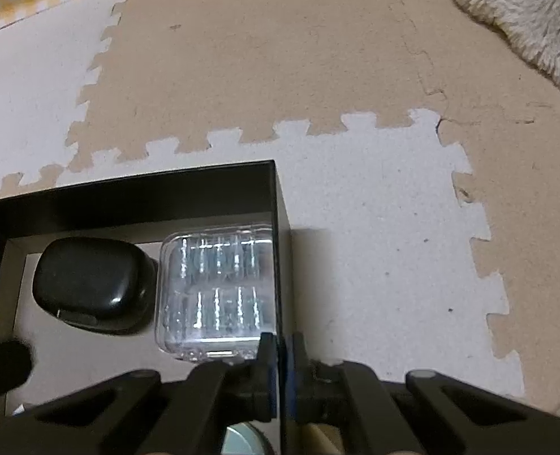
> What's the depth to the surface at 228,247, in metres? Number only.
0.231
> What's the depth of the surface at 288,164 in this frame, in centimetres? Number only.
27.3
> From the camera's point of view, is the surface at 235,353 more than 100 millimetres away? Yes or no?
Yes.
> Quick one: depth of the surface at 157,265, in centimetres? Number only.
24.4
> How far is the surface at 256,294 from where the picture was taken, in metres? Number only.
0.217
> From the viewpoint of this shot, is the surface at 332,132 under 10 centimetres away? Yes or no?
No.
